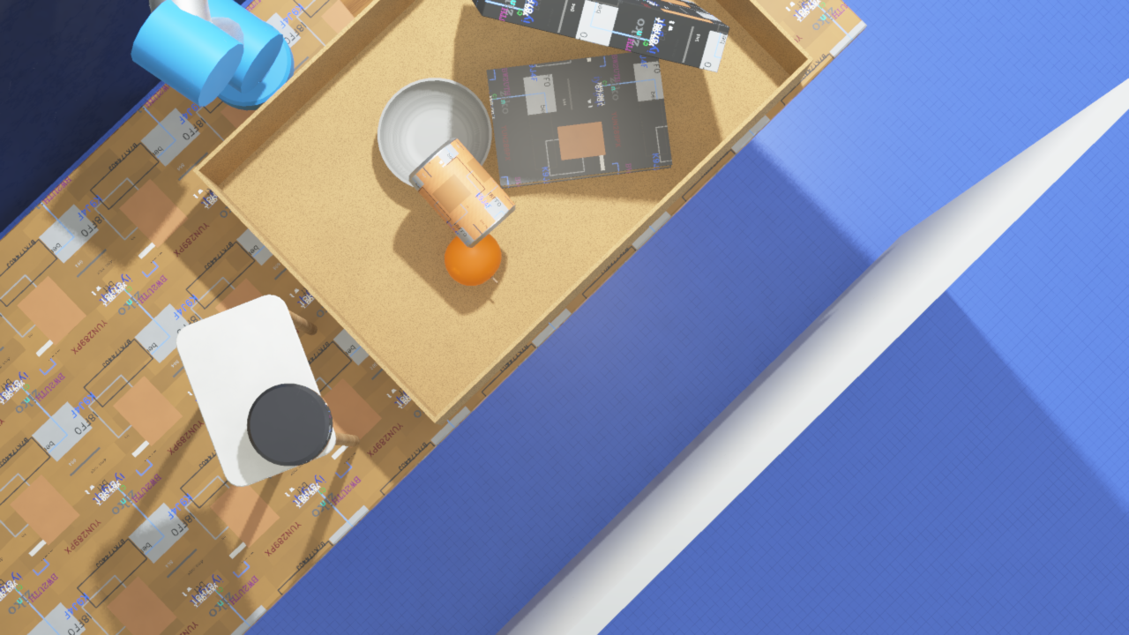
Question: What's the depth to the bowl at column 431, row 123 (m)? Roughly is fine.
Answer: 2.2 metres.

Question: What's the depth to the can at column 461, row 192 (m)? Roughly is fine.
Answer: 2.1 metres.

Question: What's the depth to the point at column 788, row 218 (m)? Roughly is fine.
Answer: 3.0 metres.

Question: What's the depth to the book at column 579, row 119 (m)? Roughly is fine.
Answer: 2.2 metres.

